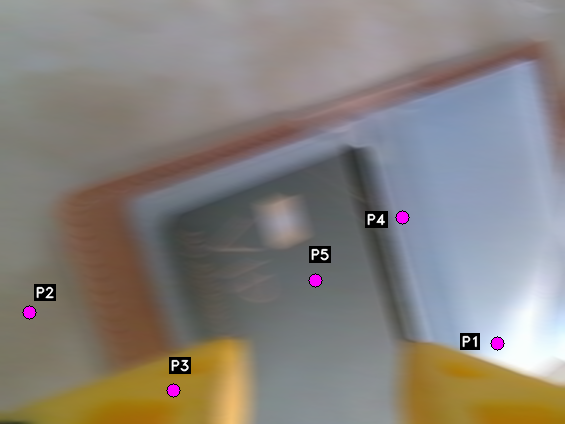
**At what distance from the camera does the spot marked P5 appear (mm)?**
137

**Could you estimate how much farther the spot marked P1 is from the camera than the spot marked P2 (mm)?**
49

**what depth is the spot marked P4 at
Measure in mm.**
147

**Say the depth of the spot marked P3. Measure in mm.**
76

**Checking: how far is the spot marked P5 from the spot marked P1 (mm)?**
67

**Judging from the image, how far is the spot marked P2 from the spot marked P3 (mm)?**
56

